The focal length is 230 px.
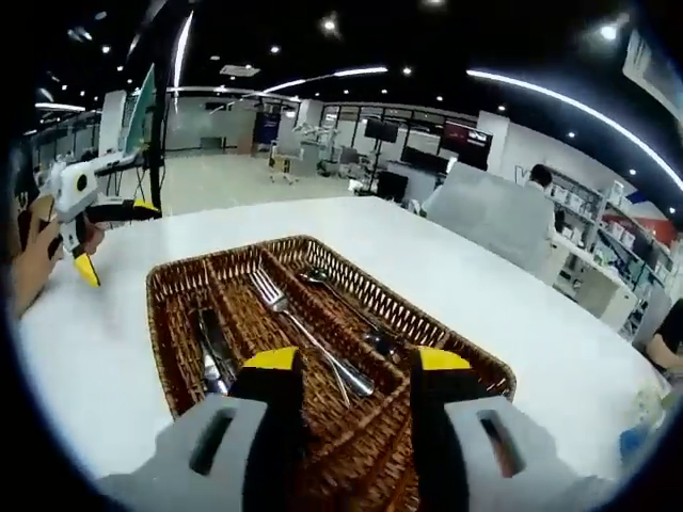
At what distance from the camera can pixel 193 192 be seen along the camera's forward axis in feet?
8.91

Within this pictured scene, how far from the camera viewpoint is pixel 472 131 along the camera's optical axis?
214.6 centimetres

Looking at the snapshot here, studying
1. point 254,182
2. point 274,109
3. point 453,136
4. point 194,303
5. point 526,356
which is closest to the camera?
point 194,303

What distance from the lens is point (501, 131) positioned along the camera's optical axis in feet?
12.01

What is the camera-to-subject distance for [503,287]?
43.8cm

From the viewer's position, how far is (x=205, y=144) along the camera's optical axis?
4.29 metres

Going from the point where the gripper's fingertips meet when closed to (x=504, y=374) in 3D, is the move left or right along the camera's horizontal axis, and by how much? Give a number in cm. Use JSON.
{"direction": "right", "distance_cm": 14.0}

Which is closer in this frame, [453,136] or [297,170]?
[453,136]

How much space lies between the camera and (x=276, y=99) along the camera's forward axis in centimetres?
488.3

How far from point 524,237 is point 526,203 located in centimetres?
12.4

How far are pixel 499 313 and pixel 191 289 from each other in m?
0.50

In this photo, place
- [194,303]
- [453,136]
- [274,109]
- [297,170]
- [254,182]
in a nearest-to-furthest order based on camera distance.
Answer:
[194,303]
[453,136]
[254,182]
[297,170]
[274,109]

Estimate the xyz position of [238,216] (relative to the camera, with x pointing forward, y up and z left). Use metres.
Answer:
(0.492, 0.078, 0.277)

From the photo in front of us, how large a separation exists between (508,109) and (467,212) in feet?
14.95

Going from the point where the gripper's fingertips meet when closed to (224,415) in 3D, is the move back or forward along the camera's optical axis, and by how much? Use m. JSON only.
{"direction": "back", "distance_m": 0.080}

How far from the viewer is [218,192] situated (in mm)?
2900

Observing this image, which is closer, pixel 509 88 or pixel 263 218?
pixel 263 218

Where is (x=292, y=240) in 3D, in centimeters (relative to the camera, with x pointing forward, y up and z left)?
(33.7, 1.2, 9.3)

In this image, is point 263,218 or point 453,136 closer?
point 263,218

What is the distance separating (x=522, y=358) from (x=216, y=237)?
0.58 meters

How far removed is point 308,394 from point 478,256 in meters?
0.58

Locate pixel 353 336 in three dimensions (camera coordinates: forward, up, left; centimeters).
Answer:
(19.4, -8.0, 0.0)

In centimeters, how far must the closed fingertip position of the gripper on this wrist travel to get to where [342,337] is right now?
8.8

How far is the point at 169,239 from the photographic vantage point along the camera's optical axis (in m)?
0.33

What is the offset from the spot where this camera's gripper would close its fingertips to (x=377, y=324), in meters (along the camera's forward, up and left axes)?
(0.135, -0.037, -0.017)

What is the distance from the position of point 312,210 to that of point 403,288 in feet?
1.19

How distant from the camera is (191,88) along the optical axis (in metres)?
3.33
